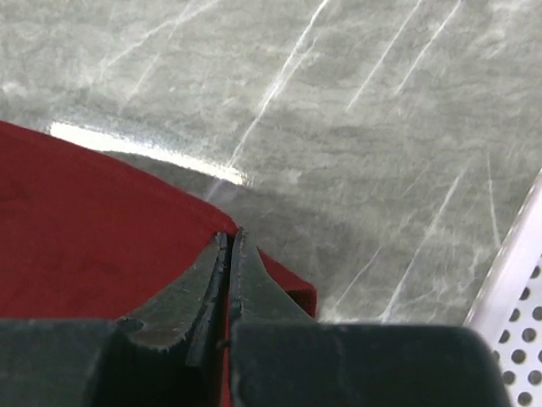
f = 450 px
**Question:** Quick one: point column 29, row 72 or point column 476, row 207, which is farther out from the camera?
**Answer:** Point column 29, row 72.

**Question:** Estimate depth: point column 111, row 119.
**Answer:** It's roughly 0.272 m from the lens.

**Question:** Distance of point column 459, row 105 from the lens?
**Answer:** Its depth is about 0.241 m.

